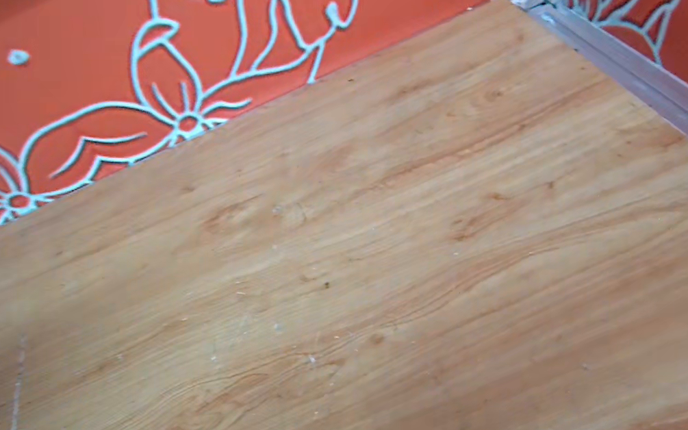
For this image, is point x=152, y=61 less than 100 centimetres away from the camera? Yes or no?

yes

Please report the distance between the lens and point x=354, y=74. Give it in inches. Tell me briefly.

From the viewpoint of this photo, point x=354, y=74 is 21.0 inches away.

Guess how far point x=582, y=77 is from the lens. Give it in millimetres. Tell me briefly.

Point x=582, y=77 is at a depth of 412 millimetres.

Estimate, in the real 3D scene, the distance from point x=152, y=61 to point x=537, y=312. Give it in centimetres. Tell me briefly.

From point x=152, y=61 to point x=537, y=312 it is 47.0 centimetres.

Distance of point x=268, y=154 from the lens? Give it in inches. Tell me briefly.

Point x=268, y=154 sits 19.0 inches from the camera.

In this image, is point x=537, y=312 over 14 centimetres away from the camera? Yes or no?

yes

